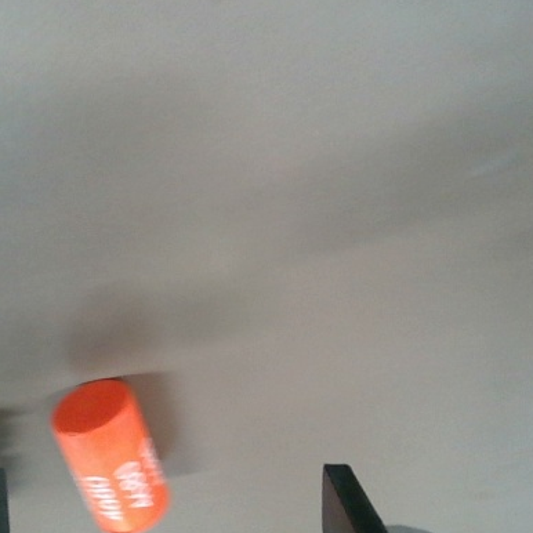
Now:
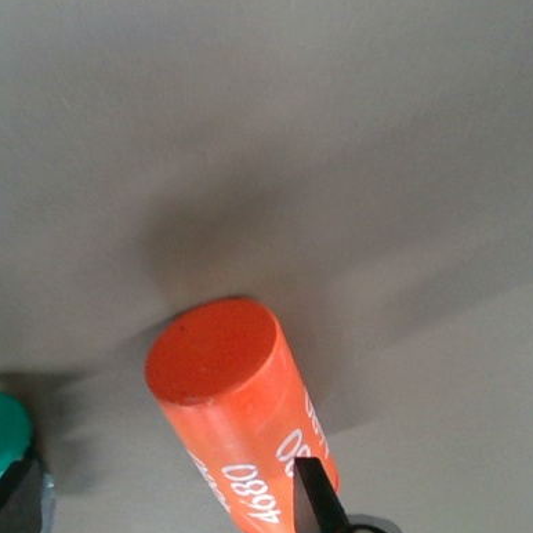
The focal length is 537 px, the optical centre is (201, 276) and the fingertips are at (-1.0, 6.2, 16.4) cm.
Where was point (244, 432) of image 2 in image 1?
[100, 456]
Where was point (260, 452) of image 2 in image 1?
[110, 470]
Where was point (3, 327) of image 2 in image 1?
out of view
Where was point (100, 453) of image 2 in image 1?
[24, 467]
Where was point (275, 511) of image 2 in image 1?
[119, 512]
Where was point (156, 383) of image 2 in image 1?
[56, 420]
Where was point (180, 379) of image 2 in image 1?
[69, 419]
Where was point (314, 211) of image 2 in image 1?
[161, 337]
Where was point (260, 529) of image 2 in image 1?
[109, 523]
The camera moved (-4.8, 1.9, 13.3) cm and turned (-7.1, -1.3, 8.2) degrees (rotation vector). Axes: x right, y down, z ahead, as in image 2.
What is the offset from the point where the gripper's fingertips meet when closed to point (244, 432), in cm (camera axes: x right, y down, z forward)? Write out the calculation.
Same point in image 1: (100, 456)
Lens distortion: small
With the camera's turn undone = (100, 456) rotated by (7.1, 1.3, -8.2) degrees = (137, 395)
Disparity in x = 137 - 244 = -107 px
Pixels from centre = 137 - 201 = -64 px
Depth = (focal length × move right - pixels from centre × move ahead) / disparity = (537 × (-4.8) - (-64) × 13.3) / (-107) = (-2577.6 - (-851.2)) / (-107) = -1726.4 / (-107) = 16.1 cm
Right of the camera = (x - centre x) × depth / focal length = (244 - 201) × 16.1 / 537 = 1.3 cm
Down from the camera = (y - centre y) × depth / focal length = (432 - 276) × 16.1 / 537 = 4.7 cm
Offset = (right, down, depth) - fingertips = (1.3, 4.7, 16.1) - (-1.0, 6.2, 16.4) = (2.3, -1.5, -0.3) cm
Would closing now pinch that exact spot? maybe
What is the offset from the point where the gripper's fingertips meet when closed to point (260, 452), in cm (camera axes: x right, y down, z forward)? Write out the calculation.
Same point in image 1: (110, 470)
Lens distortion: small
With the camera's turn undone = (110, 470) rotated by (7.1, 1.3, -8.2) degrees = (148, 407)
Disparity in x = 148 - 260 = -112 px
Pixels from centre = 148 - 201 = -53 px
Depth = (focal length × move right - pixels from centre × move ahead) / disparity = (537 × (-4.8) - (-53) × 13.3) / (-112) = (-2577.6 - (-704.9)) / (-112) = -1872.7 / (-112) = 16.7 cm
Right of the camera = (x - centre x) × depth / focal length = (260 - 201) × 16.7 / 537 = 1.8 cm
Down from the camera = (y - centre y) × depth / focal length = (452 - 276) × 16.7 / 537 = 5.5 cm
Offset = (right, down, depth) - fingertips = (1.8, 5.5, 16.7) - (-1.0, 6.2, 16.4) = (2.8, -0.7, 0.3) cm
Would closing now pinch that exact spot? maybe
